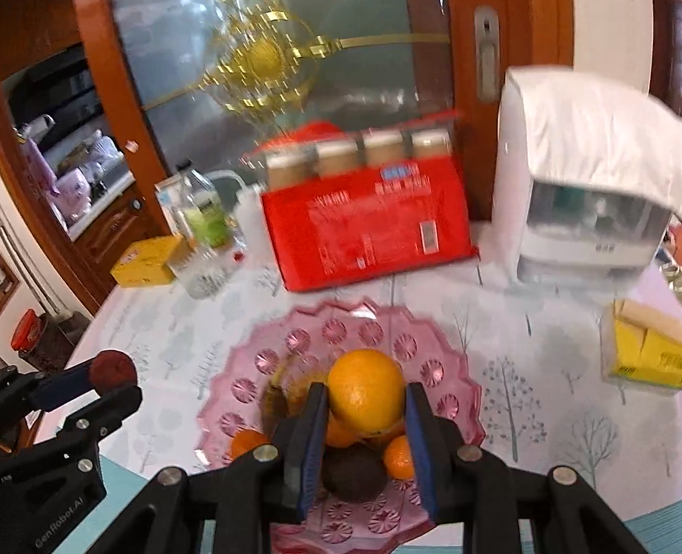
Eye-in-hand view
1. How far back from the lens is the spot at column 244, row 384? In cm, please.
33.3 centimeters
2. If I'm looking through this camera, how far away is the spot at column 607, row 488? In cm, please.
19.1 centimeters
3. distance from camera to the spot at column 593, row 448? In cm, please.
23.0 centimeters
4. Does the spot at column 198, row 128 or the spot at column 416, row 99 sit farther from the camera?
The spot at column 198, row 128
5. Is the spot at column 361, row 181 in excess of 70 centimeters from the lens?
Nope
